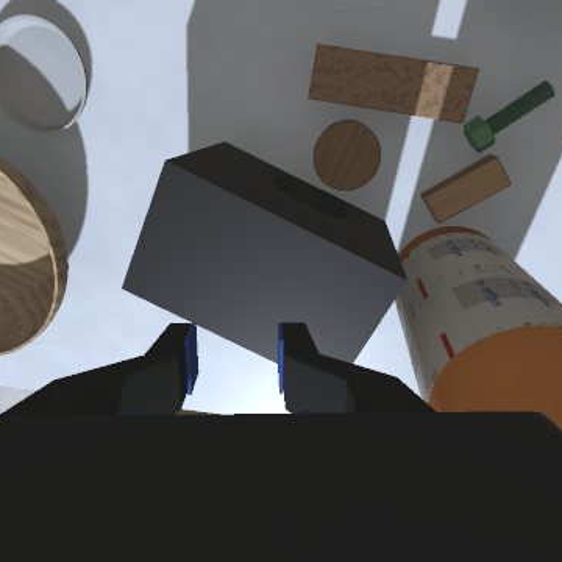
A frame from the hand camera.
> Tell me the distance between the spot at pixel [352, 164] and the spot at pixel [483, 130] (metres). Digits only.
0.070
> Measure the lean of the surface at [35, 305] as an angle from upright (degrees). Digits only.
43
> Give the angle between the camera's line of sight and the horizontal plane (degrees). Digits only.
67
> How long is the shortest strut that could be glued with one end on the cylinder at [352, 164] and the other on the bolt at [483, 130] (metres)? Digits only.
0.045
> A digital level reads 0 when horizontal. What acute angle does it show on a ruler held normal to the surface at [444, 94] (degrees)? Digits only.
90
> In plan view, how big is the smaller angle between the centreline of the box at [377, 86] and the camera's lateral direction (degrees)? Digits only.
9
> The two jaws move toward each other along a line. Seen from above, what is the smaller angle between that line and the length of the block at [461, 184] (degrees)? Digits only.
34
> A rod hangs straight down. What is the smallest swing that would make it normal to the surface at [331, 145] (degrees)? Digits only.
0
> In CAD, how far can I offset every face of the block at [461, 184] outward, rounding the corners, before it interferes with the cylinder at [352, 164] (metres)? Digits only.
0.032
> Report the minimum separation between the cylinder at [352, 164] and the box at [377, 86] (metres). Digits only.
0.007
